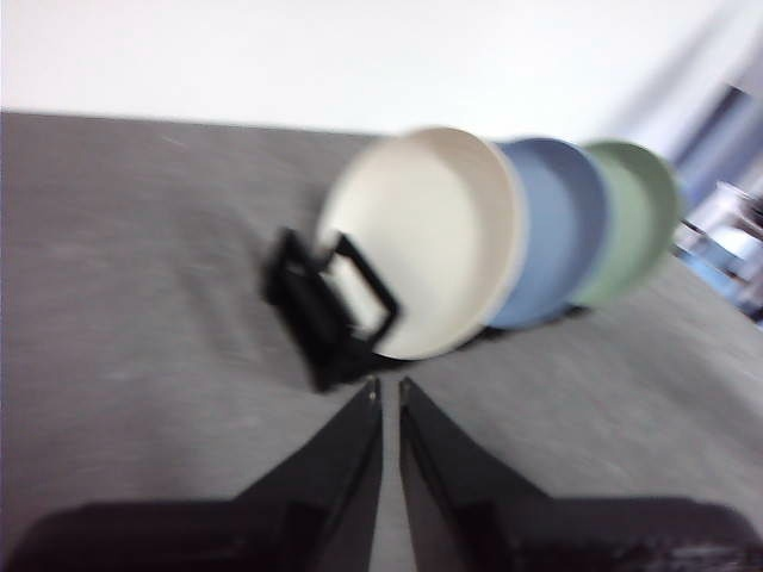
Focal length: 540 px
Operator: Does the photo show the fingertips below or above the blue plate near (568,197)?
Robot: below
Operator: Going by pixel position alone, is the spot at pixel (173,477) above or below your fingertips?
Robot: below
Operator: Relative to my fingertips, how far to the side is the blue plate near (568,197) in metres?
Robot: 0.170 meters to the right
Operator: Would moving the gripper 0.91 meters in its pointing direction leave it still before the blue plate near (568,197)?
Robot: nope
